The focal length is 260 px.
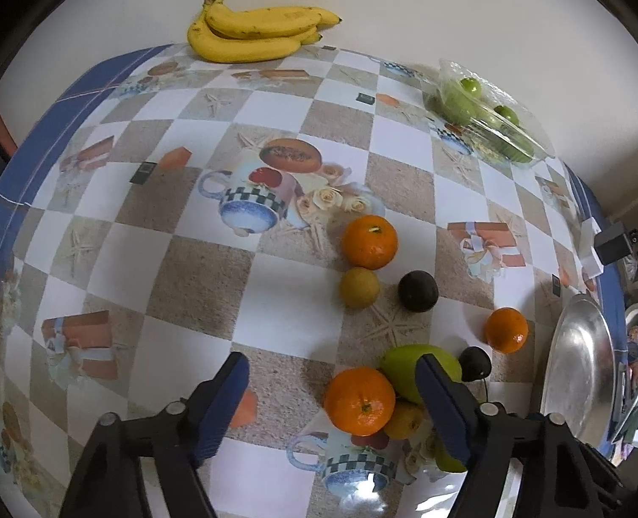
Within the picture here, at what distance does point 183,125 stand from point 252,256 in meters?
0.17

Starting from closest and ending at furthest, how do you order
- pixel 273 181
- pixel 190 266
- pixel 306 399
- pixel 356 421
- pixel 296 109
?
pixel 356 421 → pixel 306 399 → pixel 190 266 → pixel 273 181 → pixel 296 109

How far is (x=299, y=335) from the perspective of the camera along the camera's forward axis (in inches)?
6.21

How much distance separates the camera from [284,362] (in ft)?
0.49

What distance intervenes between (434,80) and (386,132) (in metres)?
0.23

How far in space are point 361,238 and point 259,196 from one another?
0.09 meters

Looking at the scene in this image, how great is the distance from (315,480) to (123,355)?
0.15m

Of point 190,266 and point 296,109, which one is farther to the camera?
point 296,109

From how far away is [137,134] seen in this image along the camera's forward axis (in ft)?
0.67

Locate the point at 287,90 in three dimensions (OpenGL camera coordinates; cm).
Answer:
(-3.7, 18.9, -24.7)

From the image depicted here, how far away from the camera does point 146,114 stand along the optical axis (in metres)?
0.21

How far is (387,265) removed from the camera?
184 mm

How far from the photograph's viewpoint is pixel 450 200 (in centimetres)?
21.8

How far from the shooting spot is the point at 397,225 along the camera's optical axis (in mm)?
198

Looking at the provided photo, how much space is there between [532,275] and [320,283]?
225 mm

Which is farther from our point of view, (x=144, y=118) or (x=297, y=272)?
(x=144, y=118)

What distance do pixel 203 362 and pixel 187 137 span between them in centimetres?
19.9

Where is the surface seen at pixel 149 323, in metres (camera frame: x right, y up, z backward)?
(-0.115, -0.040, -0.145)

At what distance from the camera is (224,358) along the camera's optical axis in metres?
0.14

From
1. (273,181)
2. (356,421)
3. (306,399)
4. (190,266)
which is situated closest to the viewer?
(356,421)

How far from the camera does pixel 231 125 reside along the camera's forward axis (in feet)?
0.71

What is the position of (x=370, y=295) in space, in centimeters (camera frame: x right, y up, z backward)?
(3.1, -2.2, -15.5)

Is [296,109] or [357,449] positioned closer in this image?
[357,449]
